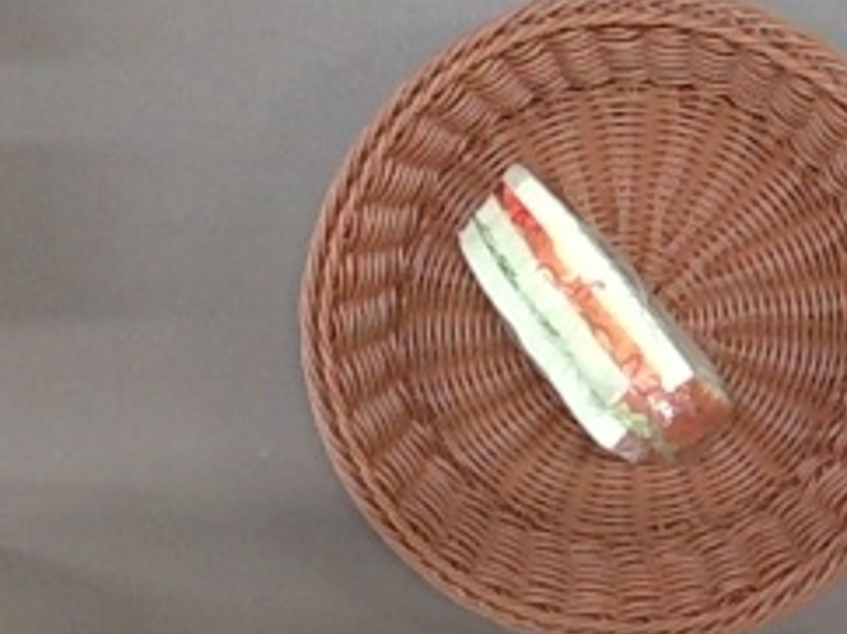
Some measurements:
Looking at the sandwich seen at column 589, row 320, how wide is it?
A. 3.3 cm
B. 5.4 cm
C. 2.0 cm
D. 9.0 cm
B
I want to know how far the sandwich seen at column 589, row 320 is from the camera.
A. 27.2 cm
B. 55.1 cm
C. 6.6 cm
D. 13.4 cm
B
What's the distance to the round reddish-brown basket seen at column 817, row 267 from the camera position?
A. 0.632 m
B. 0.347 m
A
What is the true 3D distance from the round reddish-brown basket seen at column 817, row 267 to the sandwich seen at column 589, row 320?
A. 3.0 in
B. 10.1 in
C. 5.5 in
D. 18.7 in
C
